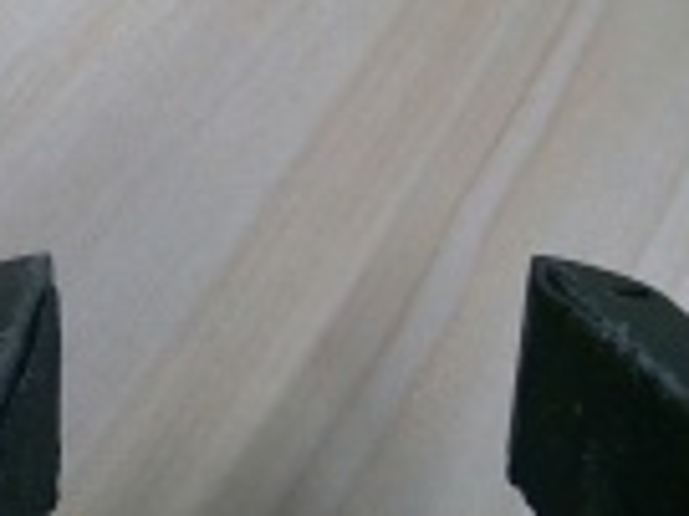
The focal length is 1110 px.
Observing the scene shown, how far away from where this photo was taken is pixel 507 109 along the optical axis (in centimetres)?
16.1

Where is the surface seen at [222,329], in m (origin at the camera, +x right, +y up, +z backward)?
(-0.016, -0.009, -0.138)

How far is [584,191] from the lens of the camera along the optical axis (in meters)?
0.158

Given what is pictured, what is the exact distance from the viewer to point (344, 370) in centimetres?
13.9

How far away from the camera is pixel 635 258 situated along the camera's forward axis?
0.510 feet

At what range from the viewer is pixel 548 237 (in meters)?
0.154

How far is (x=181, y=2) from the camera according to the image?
0.516 ft

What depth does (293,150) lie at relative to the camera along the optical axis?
0.496ft

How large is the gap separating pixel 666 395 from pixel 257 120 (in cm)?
8.4

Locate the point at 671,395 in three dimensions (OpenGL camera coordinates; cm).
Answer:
(2.2, -1.0, -8.0)

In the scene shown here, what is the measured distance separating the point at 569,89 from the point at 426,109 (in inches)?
0.87

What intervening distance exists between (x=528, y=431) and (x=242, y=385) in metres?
0.044

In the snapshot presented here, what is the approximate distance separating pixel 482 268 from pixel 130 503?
56mm

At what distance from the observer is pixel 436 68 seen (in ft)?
0.530

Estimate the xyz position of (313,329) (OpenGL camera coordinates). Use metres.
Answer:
(-0.004, -0.009, -0.141)

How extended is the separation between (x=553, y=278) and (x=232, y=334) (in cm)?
5.1

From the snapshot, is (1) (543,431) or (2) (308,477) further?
(2) (308,477)

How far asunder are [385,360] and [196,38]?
0.173 ft

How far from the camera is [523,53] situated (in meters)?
0.166
